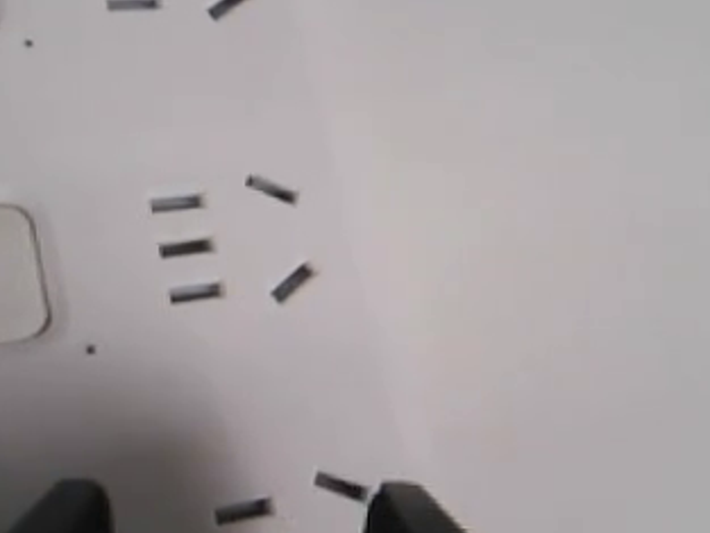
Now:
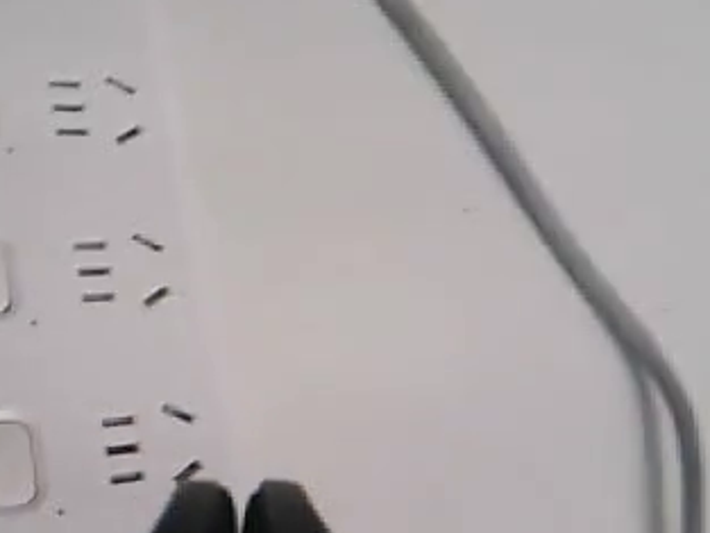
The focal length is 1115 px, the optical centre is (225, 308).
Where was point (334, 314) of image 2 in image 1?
[499, 52]
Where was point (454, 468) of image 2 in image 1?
[679, 277]
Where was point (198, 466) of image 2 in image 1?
[311, 274]
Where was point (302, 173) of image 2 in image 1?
out of view
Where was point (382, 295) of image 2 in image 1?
[568, 25]
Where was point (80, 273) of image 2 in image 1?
out of view
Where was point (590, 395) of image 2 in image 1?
out of view
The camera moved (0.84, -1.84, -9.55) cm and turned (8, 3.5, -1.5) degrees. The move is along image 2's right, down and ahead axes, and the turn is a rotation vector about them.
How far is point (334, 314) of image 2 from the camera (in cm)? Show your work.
Match in image 1: (499, 52)
Lens distortion: small
Corrected for the turn = (499, 52) rotated by (-8, -3.5, 1.5) degrees = (427, 220)
Shift in y = 220 - 314 = -94 px
Pixels from centre = 220 - 308 = -88 px
Depth = (focal length · move down - pixels from centre · move ahead) / shift = (1115 · (-1.84) - (-88) · (-9.55)) / (-94) = (-2051.6 - 840.4) / (-94) = -2892 / (-94) = 30.8 cm
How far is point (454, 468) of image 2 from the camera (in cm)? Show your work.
Match in image 1: (679, 277)
Lens distortion: small
Corrected for the turn = (679, 277) rotated by (-8, -3.5, 1.5) degrees = (603, 443)
Shift in x = 603 - 454 = 149 px
Pixels from centre = 603 - 225 = 378 px
Depth = (focal length · move right - pixels from centre · move ahead) / shift = (1115 · 0.84 - 378 · (-9.55)) / 149 = (936.6 - (-3609.9)) / 149 = 4546.5 / 149 = 30.5 cm
